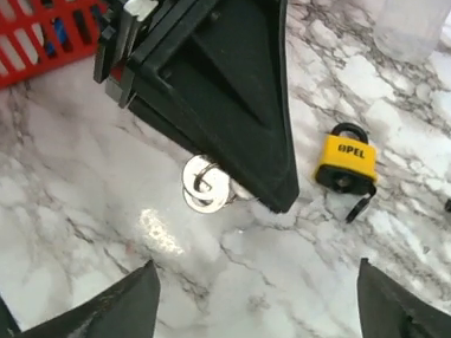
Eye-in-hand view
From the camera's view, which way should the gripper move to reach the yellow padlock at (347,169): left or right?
Right.
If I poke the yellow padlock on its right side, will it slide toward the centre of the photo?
Yes.
